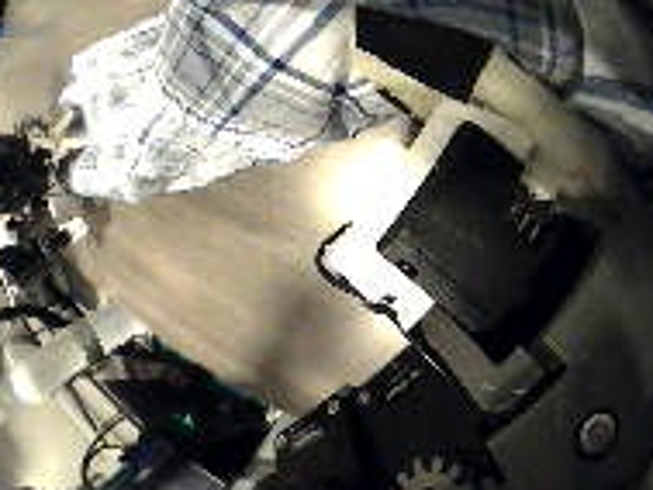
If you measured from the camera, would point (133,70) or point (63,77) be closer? point (133,70)
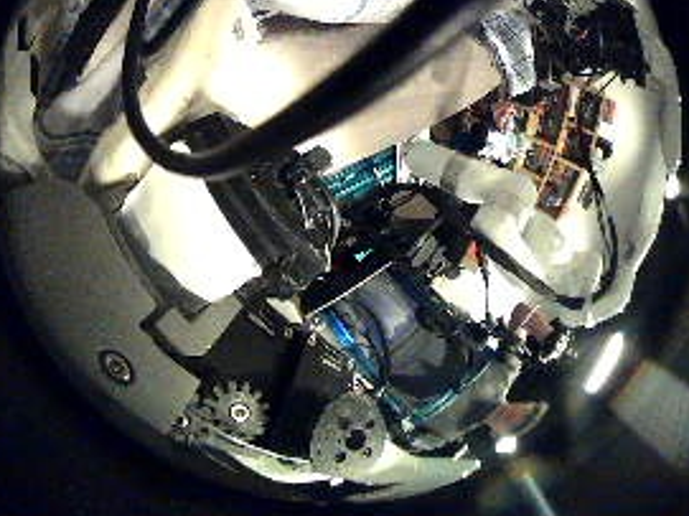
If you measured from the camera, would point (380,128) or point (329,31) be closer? point (329,31)
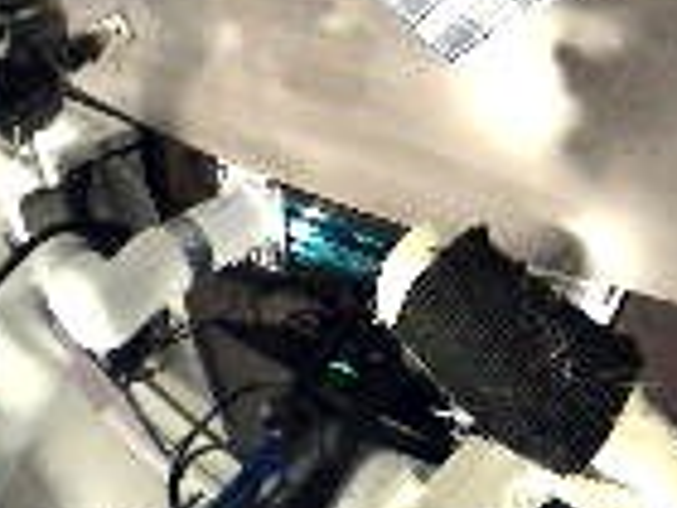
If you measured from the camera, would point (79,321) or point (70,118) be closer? point (79,321)
